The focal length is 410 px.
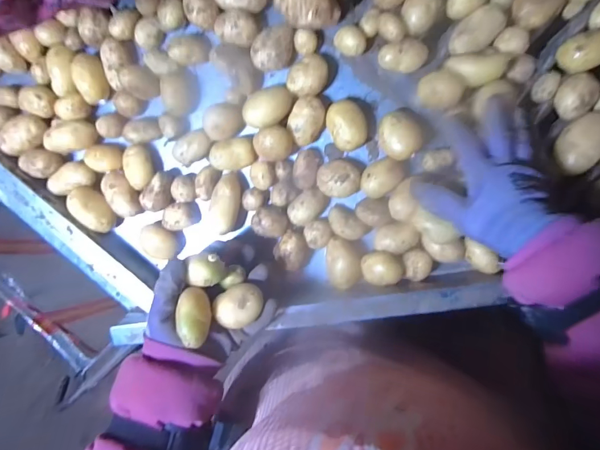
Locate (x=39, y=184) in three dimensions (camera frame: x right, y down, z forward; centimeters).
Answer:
(-31.0, -4.8, 48.8)

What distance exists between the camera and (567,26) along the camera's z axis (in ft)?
1.437

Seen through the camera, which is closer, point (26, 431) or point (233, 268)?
point (233, 268)

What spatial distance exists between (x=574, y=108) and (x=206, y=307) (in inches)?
16.37

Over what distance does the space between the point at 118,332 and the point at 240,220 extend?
19.2 cm

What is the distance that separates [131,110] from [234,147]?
0.136 metres

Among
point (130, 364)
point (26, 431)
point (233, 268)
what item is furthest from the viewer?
point (26, 431)

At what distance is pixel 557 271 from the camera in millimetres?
308

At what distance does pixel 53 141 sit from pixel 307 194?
29.4cm

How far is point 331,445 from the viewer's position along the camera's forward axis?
236 millimetres

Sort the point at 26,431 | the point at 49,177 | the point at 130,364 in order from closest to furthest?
the point at 130,364 → the point at 49,177 → the point at 26,431

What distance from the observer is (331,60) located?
45.7 cm

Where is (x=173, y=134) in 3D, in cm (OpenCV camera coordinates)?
(-14.5, -10.3, 46.9)

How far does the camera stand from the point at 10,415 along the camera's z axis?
1430 millimetres

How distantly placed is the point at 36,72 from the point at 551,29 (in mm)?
579

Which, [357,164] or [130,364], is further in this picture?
[357,164]

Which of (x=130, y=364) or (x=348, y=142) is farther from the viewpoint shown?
(x=348, y=142)

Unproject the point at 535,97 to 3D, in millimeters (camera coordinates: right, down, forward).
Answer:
(252, -136, 438)

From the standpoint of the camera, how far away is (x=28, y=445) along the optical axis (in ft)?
4.875

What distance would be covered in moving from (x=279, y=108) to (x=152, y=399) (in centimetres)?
31.6

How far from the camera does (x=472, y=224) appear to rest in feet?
1.151

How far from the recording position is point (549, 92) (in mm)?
430

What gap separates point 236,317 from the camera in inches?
15.78
